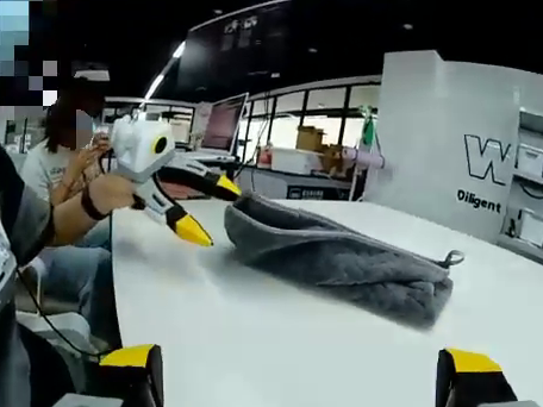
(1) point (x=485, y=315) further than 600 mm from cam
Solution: Nope
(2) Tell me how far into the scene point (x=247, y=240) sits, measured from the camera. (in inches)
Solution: Roughly 13.1 in
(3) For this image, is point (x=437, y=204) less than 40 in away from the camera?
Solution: Nope
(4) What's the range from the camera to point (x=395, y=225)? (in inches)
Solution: Roughly 31.3 in
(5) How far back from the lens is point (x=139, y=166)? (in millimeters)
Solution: Roughly 290 mm
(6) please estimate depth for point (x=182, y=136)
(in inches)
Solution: Roughly 230.3 in
